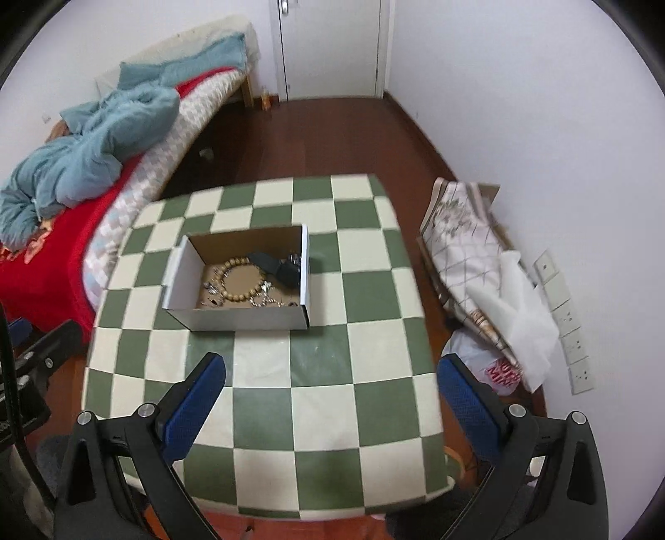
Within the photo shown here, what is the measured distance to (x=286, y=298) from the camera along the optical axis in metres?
0.35

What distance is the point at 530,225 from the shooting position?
0.64m

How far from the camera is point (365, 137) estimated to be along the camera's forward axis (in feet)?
4.71

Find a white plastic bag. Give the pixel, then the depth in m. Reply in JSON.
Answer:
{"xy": [499, 370], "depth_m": 0.535}

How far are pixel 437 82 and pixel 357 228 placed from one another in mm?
1285

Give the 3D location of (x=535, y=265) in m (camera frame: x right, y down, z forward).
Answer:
(0.663, -0.054, 0.632)

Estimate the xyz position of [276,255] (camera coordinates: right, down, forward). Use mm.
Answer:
(-82, -41, 381)

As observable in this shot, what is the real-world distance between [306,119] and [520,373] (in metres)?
1.92

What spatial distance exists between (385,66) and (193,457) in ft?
8.43

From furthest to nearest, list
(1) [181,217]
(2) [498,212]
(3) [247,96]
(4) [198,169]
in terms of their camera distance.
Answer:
(3) [247,96] → (4) [198,169] → (2) [498,212] → (1) [181,217]

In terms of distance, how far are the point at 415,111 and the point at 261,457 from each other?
1.91 m

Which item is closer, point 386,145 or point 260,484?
point 260,484

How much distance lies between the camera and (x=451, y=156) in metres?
1.09

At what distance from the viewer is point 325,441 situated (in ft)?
0.84

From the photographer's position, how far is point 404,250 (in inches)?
15.69

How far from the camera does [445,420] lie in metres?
0.63

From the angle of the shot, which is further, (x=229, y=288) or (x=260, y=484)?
(x=229, y=288)

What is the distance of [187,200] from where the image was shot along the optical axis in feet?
1.56
